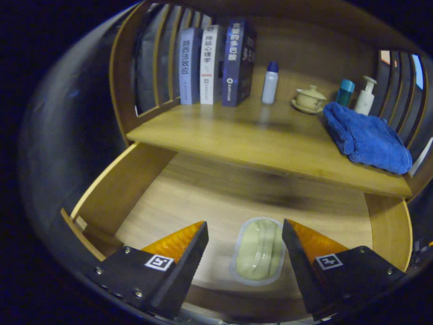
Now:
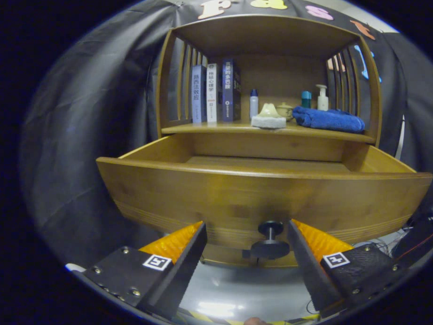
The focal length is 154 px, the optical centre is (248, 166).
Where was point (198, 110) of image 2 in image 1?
[188, 88]
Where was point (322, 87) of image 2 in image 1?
[371, 81]
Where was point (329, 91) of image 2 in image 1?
[377, 87]
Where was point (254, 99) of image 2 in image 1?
[271, 76]
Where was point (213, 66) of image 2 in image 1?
[213, 28]
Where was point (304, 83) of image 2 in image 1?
[346, 66]
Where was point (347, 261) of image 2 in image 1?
on the gripper
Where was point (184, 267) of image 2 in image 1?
on the gripper
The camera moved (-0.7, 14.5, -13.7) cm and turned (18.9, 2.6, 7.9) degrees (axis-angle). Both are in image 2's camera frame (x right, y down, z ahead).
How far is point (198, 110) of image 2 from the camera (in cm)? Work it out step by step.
In image 1: (188, 88)
Lens distortion: too large to triangulate
Estimated depth: about 47.5 cm
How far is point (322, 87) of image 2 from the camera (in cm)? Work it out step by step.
In image 1: (371, 81)
Lens distortion: too large to triangulate
Estimated depth: about 47.0 cm
